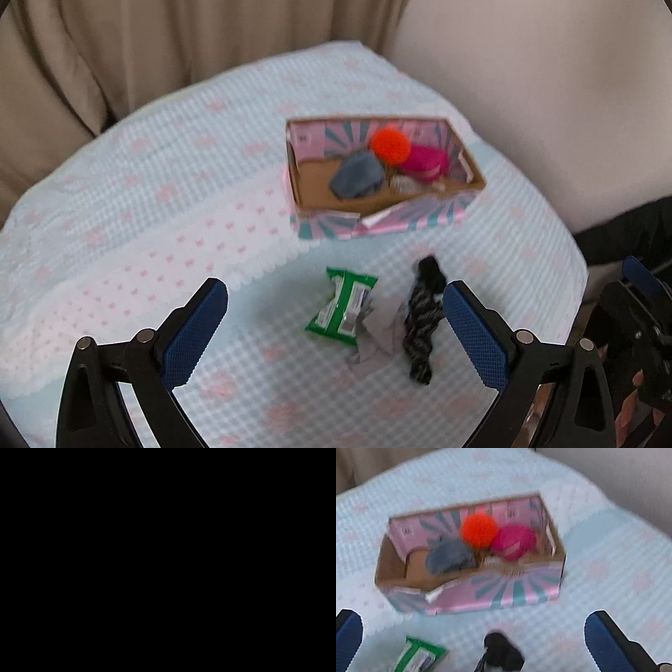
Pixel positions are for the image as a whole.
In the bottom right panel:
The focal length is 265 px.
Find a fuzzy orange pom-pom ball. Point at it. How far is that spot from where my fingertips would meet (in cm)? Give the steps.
Where the fingertips would meet: pixel (472, 611), depth ≈ 12.9 cm
Fuzzy orange pom-pom ball: pixel (479, 528), depth ≈ 49.5 cm
Forward = object depth - fingertip depth = 49.5 - 12.9 = 36.6 cm
Right of the fingertips ≈ 1.6 cm
Down from the fingertips ≈ -5.7 cm
Distance = sqrt(forward^2 + right^2 + down^2) = sqrt(36.6^2 + 1.6^2 + (-5.7)^2) = 37.1 cm
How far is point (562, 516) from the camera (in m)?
0.579
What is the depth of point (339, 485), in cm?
88.5
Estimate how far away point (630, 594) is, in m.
0.408
